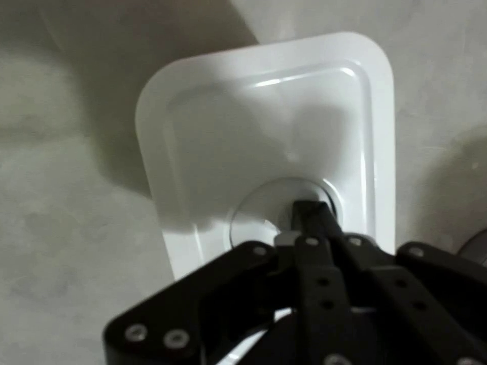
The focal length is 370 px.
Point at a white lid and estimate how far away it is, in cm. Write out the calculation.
Pixel: (261, 114)
Edge pixels: (145, 169), (393, 139)
Size in the image = sqrt((393 - 145)**2 + (169 - 139)**2) = 250 px
Actual size ~ 10.6 cm
Depth = focal length * actual size / size in the image = 370 * 10.6 / 250 = 15.7 cm
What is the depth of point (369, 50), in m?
0.145
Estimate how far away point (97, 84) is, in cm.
27.8
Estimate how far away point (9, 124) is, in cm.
27.7
